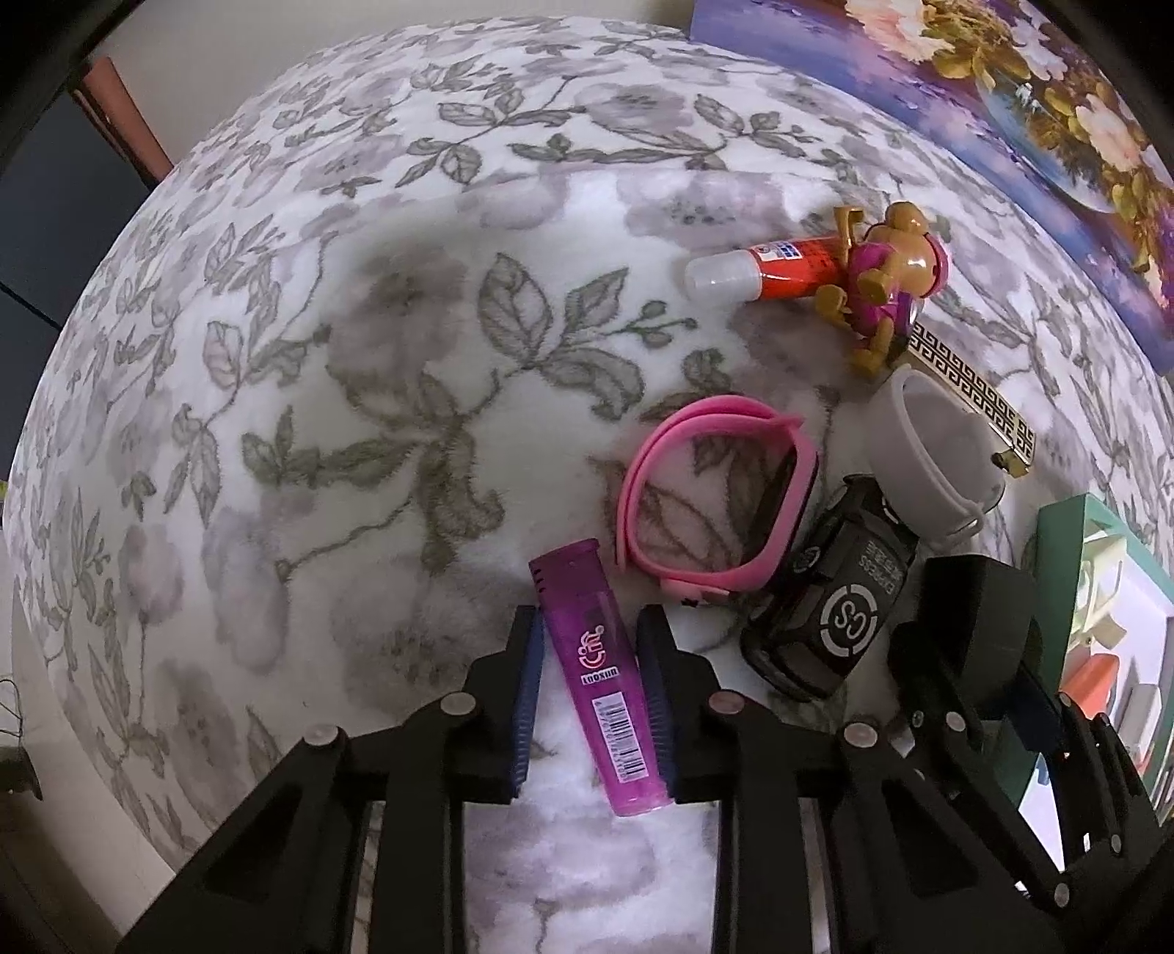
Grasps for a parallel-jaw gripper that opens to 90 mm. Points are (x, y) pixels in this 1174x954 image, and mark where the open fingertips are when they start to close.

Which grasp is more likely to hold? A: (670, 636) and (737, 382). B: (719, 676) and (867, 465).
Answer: A

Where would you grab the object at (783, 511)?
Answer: [[670, 627], [756, 397]]

